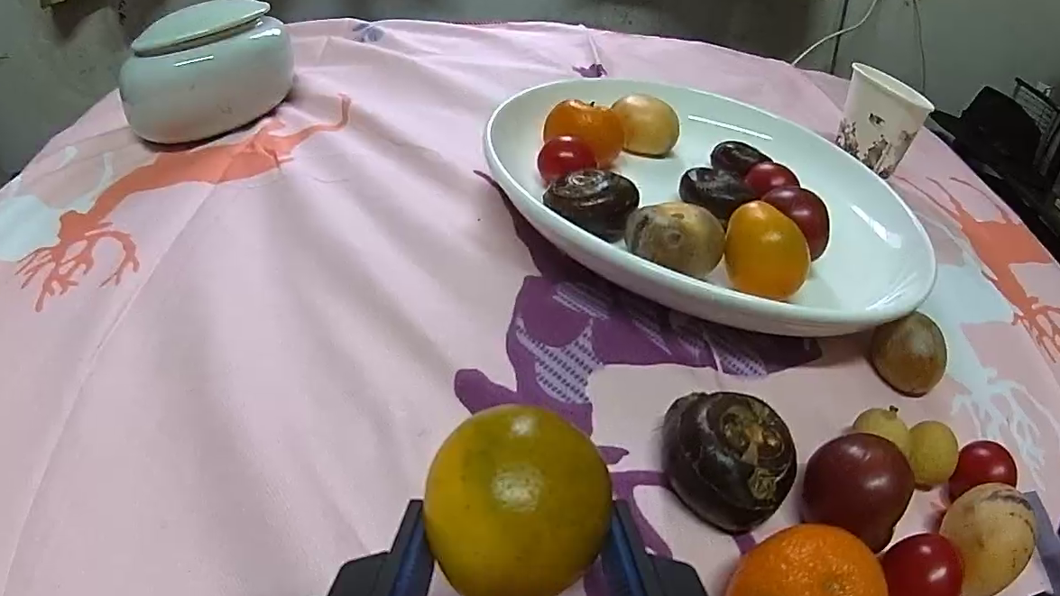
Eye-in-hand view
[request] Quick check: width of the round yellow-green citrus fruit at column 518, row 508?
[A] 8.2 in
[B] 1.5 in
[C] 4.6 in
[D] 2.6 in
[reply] [B] 1.5 in
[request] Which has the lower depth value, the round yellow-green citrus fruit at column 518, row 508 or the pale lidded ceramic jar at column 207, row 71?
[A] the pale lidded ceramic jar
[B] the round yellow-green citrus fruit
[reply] [B] the round yellow-green citrus fruit
